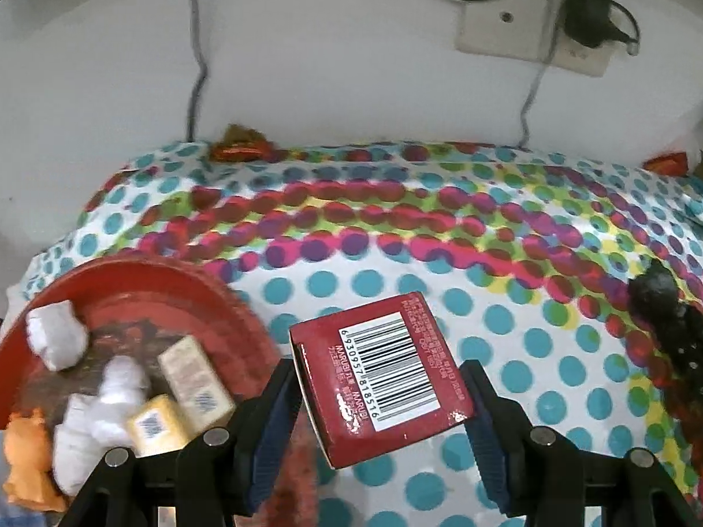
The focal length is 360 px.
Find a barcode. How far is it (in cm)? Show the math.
Pixel: (389, 370)
Opposite edges: (357, 382), (419, 358)
Apparent span = sqrt((419 - 357)^2 + (382 - 358)^2) = 66 px
Real span ≈ 2.0 cm
Distance from the camera = focal length * real span / apparent span = 360 * 2.0 / 66 = 10.9 cm
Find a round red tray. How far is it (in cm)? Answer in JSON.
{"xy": [136, 303], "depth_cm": 25.3}
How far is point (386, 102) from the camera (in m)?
0.34
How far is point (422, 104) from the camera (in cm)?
34.2
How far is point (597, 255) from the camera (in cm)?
29.3
